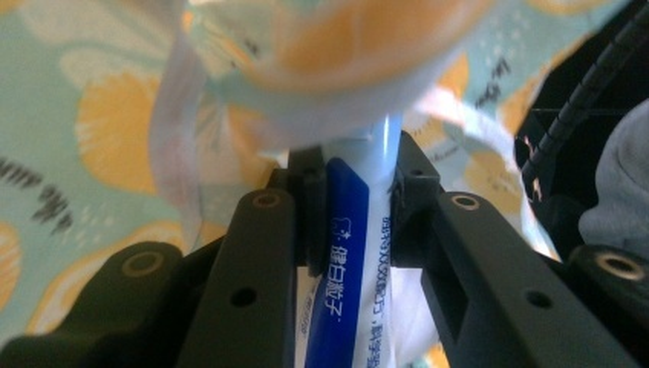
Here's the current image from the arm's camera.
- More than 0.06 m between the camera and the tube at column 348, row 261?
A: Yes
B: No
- A
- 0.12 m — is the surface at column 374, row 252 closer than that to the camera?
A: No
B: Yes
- B
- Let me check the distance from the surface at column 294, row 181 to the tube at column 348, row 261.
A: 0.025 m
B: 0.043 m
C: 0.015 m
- A
